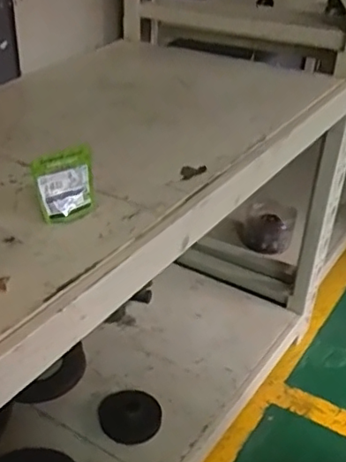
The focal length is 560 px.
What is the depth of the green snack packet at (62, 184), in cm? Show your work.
Opposite edges: (57, 152), (74, 218)
True size: about 8.7 cm
Apparent size = sqrt((74 - 57)^2 + (218 - 152)^2) = 68 px
Depth = focal length * true size / apparent size = 560 * 8.7 / 68 = 71.6 cm
